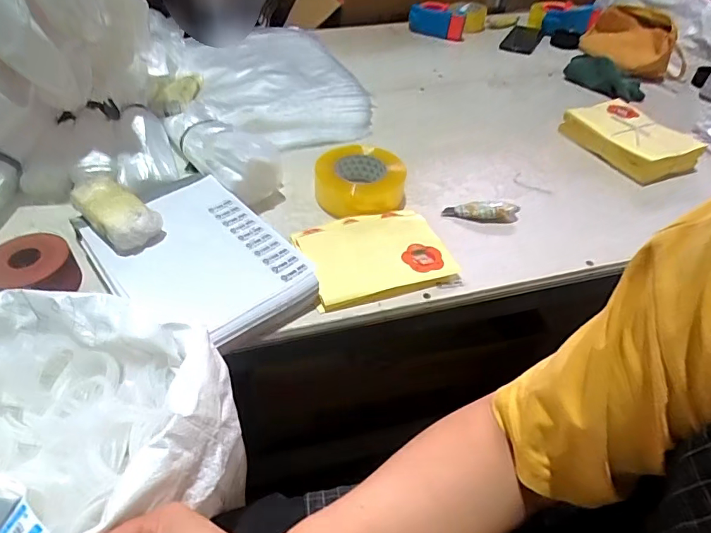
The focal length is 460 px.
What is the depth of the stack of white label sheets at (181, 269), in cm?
57.9
